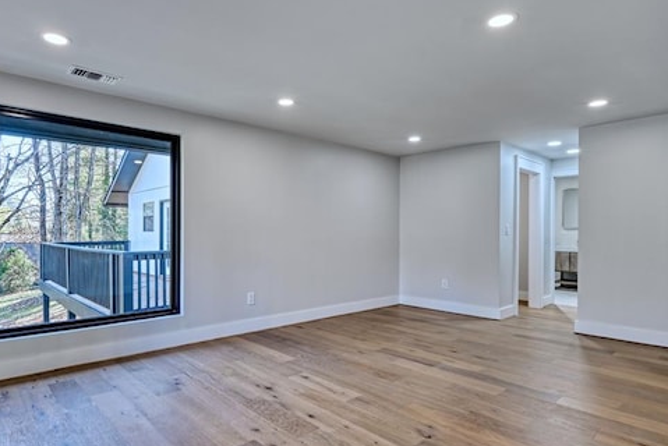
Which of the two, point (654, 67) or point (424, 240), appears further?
point (424, 240)

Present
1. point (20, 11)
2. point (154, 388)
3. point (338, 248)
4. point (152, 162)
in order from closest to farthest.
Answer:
point (20, 11) → point (154, 388) → point (152, 162) → point (338, 248)

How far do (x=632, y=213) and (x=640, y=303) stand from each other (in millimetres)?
880

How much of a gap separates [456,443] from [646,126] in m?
3.85

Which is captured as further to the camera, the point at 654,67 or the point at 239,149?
the point at 239,149

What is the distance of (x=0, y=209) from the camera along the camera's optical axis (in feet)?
9.83

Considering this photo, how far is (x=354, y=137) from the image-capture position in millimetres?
5147

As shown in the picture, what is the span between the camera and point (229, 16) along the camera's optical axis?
2.28 meters

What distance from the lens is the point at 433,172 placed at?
601 cm

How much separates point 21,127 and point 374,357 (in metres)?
3.39

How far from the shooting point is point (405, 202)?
6325 mm

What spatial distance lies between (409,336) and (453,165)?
2.52m

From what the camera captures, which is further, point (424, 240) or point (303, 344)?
point (424, 240)

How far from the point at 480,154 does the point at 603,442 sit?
12.6 ft

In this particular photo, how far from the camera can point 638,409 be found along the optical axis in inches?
107

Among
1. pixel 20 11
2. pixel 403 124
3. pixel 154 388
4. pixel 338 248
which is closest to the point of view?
pixel 20 11

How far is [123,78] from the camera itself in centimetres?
312

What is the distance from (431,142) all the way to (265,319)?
2.99m

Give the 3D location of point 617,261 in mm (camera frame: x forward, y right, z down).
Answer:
(4528, 2842, 398)

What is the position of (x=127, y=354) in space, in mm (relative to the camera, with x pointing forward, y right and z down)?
(3492, -1793, 1143)

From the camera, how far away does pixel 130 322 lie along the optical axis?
140 inches

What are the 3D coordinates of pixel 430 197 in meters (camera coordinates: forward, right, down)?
(6.01, 1.31, -0.35)

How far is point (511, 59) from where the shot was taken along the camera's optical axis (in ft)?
9.56
